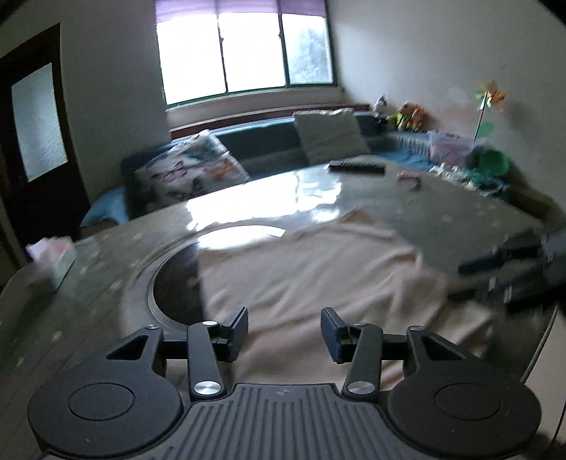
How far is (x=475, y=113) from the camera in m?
1.44

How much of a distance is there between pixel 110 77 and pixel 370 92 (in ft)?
8.13

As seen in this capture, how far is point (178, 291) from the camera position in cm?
33.6

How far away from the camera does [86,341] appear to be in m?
0.25

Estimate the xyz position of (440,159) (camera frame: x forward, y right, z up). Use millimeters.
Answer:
(1682, 1186, 683)

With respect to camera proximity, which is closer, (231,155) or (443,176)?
(443,176)

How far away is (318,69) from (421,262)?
316.9 centimetres

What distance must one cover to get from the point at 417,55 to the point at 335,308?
2505mm

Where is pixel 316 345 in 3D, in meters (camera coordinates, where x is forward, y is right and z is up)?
(0.221, 0.028, -0.085)

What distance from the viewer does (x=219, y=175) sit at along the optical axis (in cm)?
155.3

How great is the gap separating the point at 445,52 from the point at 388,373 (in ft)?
7.92

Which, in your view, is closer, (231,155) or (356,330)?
(356,330)

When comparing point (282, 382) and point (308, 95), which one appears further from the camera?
point (308, 95)

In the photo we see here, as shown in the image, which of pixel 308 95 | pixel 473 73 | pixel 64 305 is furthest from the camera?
pixel 308 95

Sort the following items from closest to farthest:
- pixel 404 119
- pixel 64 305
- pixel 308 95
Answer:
1. pixel 64 305
2. pixel 404 119
3. pixel 308 95

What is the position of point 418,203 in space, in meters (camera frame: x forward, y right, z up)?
(0.480, 0.269, 0.092)

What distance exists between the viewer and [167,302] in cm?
31.7

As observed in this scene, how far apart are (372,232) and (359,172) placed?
35.7cm

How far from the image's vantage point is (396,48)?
5.883 ft

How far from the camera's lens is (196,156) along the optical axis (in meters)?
1.56

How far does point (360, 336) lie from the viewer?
0.10 meters

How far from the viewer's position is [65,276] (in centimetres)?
38.8

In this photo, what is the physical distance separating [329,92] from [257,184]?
2684 mm
